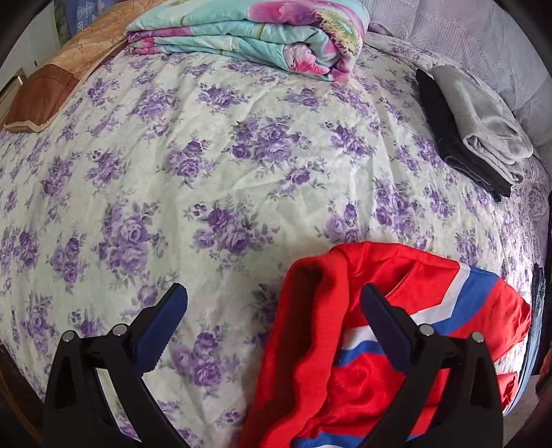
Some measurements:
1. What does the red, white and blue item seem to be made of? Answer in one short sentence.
It seems to be made of soft fabric.
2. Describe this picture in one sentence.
A black two-fingered gripper is over a bed with a purple-flowered sheet, where a red, white and blue garment lies near a folded black and grey stack of cloth and a colourful folded blanket.
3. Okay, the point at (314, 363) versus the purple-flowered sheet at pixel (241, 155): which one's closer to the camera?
the point at (314, 363)
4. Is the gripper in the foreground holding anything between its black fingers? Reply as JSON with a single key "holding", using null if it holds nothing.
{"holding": null}
